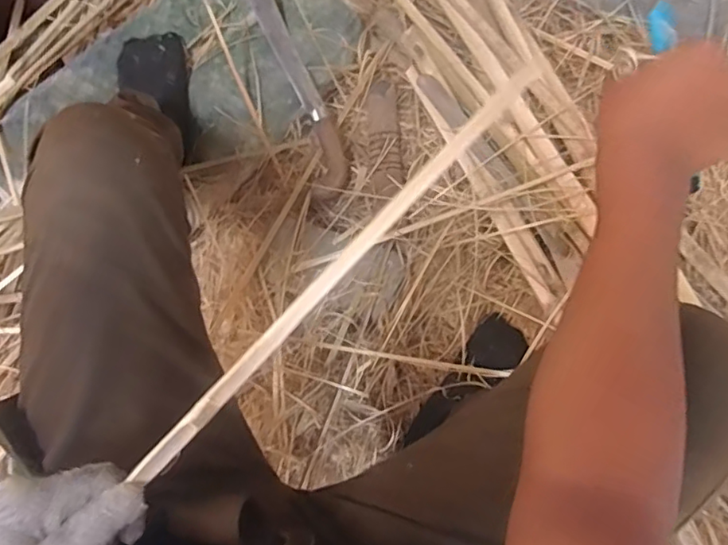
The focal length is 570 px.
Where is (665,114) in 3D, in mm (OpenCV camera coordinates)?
(197, -103, 383)

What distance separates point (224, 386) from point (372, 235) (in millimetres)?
140

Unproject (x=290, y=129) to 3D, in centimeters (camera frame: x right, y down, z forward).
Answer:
(-12.1, -23.6, 92.6)

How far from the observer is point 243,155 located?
86.2cm

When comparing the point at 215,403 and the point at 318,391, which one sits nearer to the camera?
the point at 215,403

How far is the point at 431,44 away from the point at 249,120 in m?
0.313

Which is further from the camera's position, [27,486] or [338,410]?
[338,410]

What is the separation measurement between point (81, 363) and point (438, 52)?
718mm

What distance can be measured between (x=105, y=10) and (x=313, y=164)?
1.544ft

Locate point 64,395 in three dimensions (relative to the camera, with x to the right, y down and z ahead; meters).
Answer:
(-0.223, 0.091, 0.411)

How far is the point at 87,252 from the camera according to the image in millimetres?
416

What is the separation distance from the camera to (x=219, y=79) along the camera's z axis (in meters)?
0.874

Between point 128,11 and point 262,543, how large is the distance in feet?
3.318

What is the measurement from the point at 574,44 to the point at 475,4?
0.165 metres

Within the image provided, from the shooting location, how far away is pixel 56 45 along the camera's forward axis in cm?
92.7

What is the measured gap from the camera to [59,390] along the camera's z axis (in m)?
0.414

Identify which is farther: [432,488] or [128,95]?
[128,95]

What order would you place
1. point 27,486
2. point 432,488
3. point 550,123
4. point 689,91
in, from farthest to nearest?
point 550,123
point 432,488
point 689,91
point 27,486

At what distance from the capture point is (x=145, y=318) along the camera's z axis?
429 mm

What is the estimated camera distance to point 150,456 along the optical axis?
0.360m

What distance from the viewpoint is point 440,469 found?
0.430 metres

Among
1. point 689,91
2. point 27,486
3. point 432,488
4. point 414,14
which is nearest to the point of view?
point 27,486

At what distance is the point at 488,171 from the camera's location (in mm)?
827
